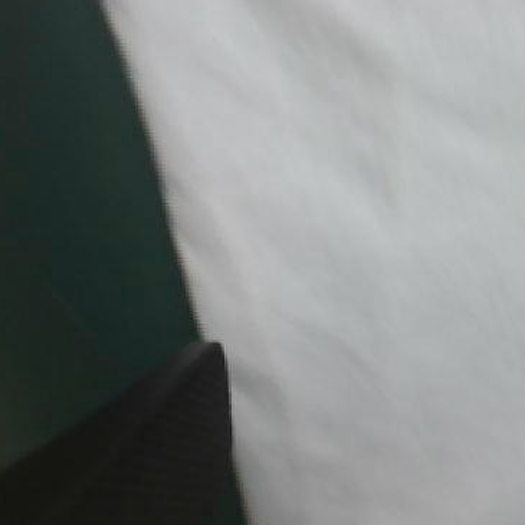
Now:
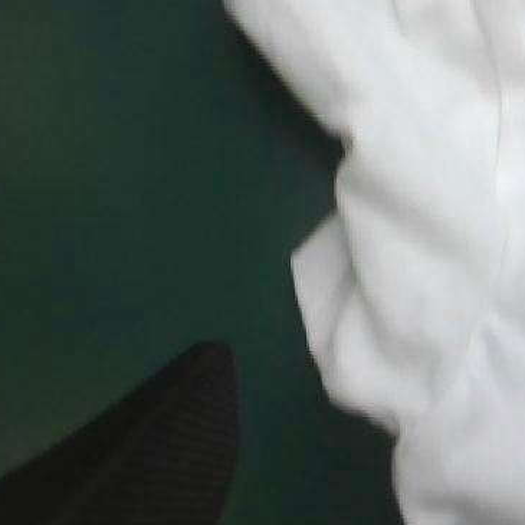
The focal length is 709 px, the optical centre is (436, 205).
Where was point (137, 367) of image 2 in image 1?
out of view
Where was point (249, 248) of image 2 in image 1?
out of view
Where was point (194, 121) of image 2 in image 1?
out of view
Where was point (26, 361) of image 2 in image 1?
out of view
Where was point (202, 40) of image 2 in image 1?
out of view
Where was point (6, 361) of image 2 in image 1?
out of view
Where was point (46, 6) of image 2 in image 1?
out of view
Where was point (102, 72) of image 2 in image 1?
out of view
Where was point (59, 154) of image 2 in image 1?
out of view
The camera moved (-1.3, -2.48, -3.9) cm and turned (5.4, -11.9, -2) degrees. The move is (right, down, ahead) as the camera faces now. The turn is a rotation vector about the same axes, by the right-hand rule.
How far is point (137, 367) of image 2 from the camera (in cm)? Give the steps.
In image 1: out of view, so can't triangulate
Estimated depth ≈ 23.0 cm
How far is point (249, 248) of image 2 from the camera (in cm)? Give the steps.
In image 1: out of view, so can't triangulate
Estimated depth ≈ 24.0 cm
